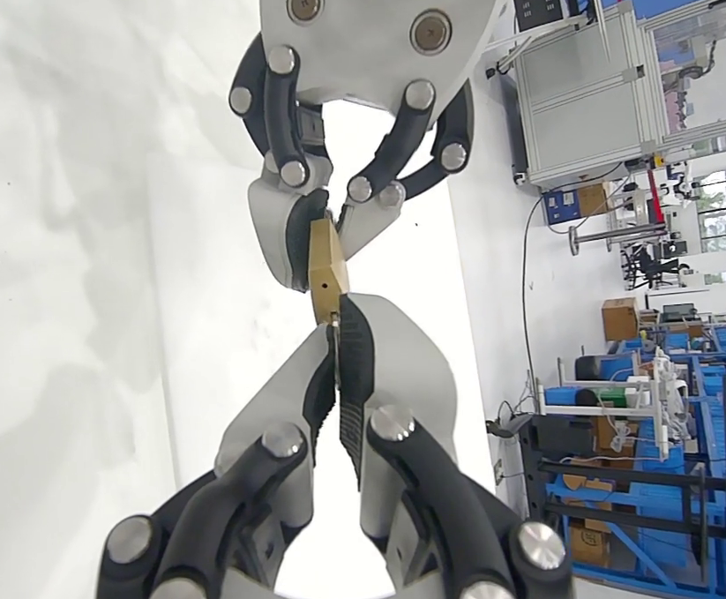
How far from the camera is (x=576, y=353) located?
4286 mm

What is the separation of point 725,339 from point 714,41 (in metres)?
4.485

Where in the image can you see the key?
[335, 338]

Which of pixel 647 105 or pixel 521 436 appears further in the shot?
pixel 647 105

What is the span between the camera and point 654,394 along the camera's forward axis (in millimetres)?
2773

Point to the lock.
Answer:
(326, 267)

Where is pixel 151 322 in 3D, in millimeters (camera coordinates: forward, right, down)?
(226, -118, 12)

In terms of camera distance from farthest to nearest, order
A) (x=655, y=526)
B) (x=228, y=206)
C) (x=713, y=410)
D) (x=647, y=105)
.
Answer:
(x=713, y=410)
(x=647, y=105)
(x=655, y=526)
(x=228, y=206)

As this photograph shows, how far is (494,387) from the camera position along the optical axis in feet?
8.372

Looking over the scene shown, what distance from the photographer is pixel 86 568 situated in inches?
7.22

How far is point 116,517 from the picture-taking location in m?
0.198

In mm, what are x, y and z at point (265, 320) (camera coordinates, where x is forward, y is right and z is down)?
(289, -65, 14)

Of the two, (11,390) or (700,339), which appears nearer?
(11,390)

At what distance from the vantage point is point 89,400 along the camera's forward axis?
19.7cm

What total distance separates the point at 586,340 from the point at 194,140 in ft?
16.693

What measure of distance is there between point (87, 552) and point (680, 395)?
3.773m

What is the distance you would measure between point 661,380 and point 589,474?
3.390 feet

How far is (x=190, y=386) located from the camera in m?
0.239

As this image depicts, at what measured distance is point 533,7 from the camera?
8.546ft
